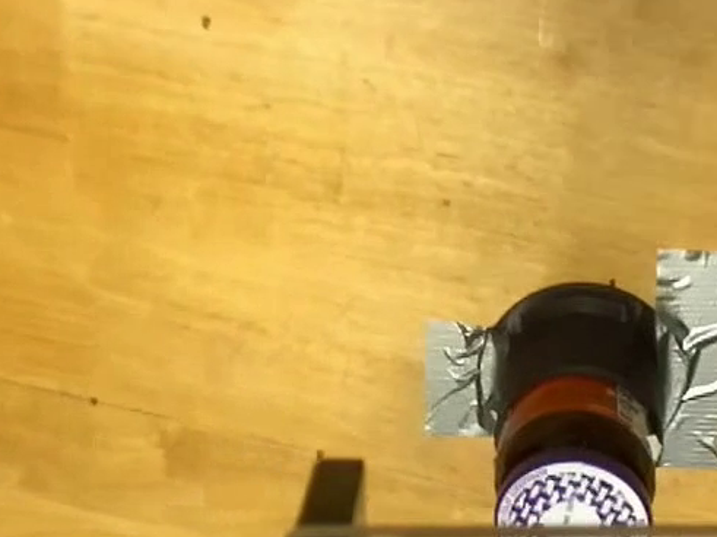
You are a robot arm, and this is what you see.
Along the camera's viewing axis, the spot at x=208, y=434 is sixty-two centimetres out.
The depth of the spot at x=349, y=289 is fifty-seven centimetres.
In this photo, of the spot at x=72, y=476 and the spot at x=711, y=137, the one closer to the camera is the spot at x=711, y=137.
